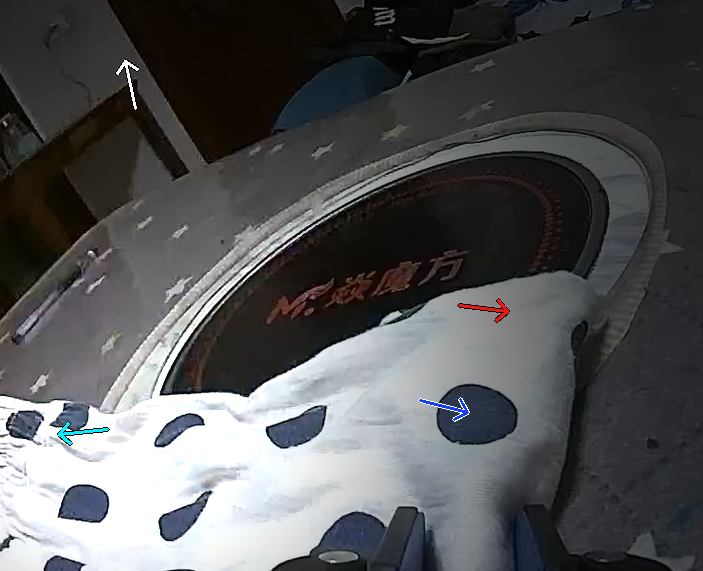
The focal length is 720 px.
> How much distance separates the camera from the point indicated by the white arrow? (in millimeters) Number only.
2807
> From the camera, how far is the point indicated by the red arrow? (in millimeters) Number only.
199
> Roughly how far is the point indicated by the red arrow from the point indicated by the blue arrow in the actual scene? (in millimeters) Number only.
42
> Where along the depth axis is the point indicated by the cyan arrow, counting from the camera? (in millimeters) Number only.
255
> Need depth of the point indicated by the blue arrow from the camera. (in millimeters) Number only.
168
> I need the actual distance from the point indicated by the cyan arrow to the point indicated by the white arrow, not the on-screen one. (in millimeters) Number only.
2859
